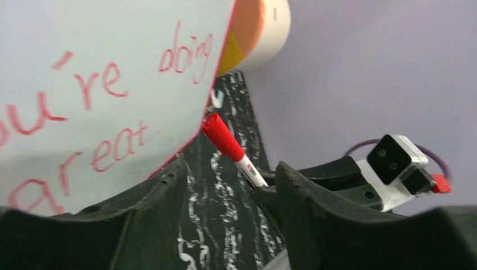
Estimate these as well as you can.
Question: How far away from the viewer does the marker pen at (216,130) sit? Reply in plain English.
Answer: The marker pen sits 15.0 centimetres from the camera.

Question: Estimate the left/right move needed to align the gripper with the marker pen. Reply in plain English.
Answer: For the fingers to line up with the marker pen, the hand should shift 0.9 centimetres left.

